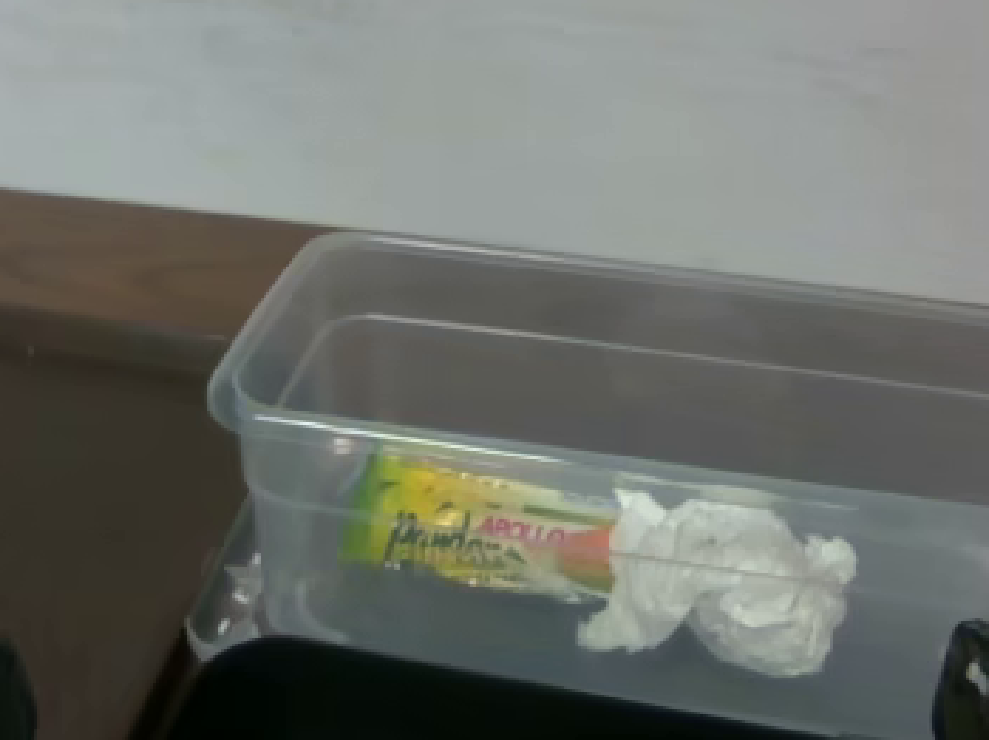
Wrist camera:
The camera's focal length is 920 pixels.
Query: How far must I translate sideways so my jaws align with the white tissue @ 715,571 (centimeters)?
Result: I'd say 7.0 cm to the right.
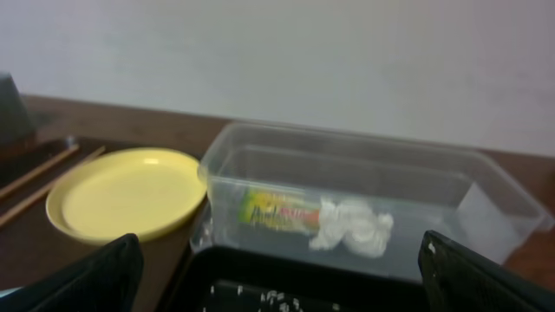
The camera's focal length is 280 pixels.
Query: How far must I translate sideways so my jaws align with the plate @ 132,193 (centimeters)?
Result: I'd say 19.1 cm to the left.
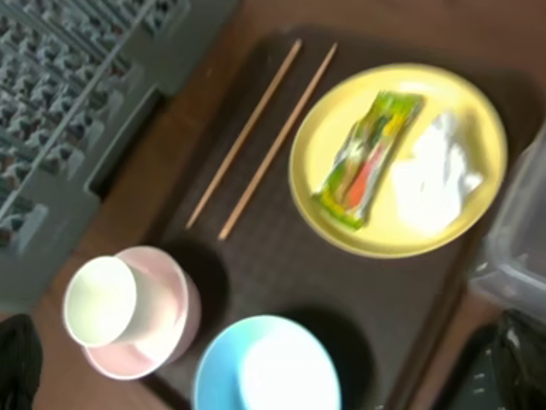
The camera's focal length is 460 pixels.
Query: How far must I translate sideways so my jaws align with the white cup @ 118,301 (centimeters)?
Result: I'd say 12.0 cm to the left.
